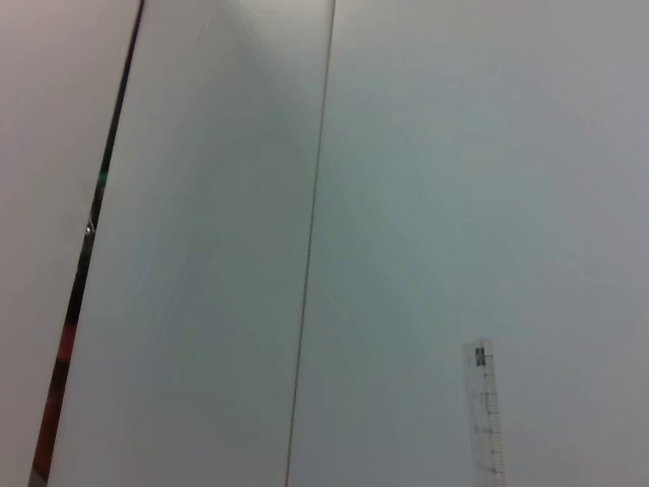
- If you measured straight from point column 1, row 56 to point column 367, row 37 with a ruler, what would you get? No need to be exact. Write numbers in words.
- Four hundred eighty-two millimetres.
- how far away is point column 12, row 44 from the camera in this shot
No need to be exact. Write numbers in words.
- Seven hundred seventy-eight millimetres.
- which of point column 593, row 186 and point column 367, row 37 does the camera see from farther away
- Point column 367, row 37.
